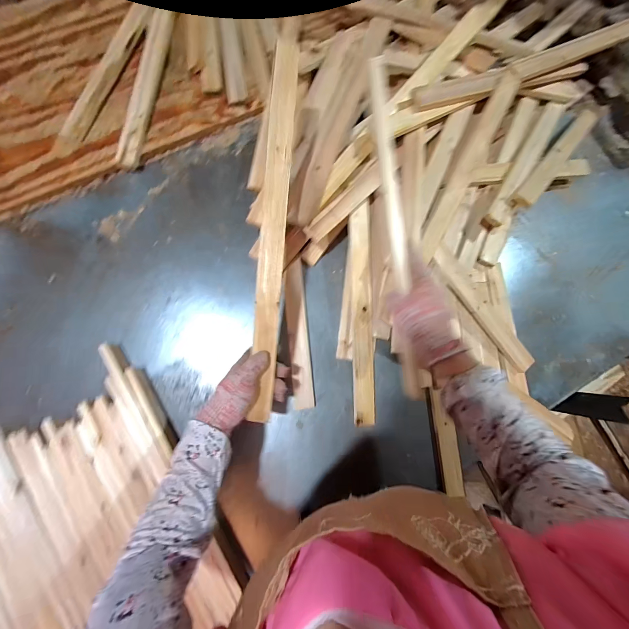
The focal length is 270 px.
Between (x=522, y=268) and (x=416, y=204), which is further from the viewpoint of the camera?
(x=522, y=268)

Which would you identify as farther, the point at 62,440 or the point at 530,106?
the point at 530,106

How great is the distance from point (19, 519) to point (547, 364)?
105.1 cm

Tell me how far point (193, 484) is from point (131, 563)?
0.289 ft

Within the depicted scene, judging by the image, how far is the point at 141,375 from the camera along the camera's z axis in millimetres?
530

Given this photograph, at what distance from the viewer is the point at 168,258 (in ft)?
1.90

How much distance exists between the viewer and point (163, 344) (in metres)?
0.56

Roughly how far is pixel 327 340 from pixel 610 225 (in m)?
0.76

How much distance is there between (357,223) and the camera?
559 mm

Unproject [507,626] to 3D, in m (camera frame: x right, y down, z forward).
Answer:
(0.105, 0.170, 0.149)

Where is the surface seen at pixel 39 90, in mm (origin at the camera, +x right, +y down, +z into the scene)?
(-588, -479, 582)

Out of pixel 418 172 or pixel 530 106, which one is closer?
pixel 418 172

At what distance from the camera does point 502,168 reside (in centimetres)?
60.2

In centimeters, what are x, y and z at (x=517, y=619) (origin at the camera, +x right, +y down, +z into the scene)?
(11.1, 16.7, 15.0)

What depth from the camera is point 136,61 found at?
1.996 ft

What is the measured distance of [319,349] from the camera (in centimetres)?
58.4

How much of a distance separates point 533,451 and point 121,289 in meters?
0.73

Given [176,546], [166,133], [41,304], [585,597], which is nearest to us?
[585,597]

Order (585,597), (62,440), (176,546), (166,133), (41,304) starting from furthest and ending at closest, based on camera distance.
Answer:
(166,133)
(41,304)
(62,440)
(176,546)
(585,597)

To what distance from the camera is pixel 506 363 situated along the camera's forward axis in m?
0.58

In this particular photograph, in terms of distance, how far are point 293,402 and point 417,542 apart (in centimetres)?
36.7

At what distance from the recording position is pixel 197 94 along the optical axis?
621mm

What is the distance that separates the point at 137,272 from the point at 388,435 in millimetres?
626
